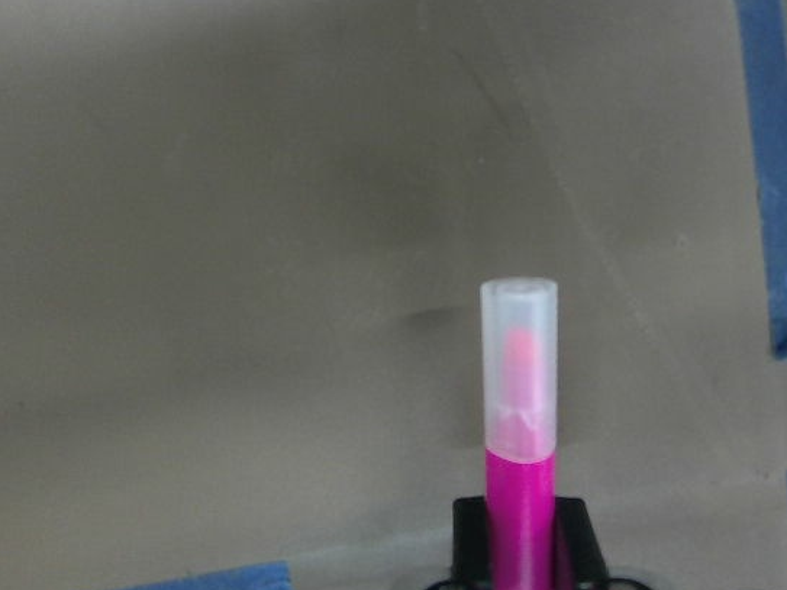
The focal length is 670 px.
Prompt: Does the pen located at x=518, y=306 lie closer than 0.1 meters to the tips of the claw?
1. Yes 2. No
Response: 1. Yes

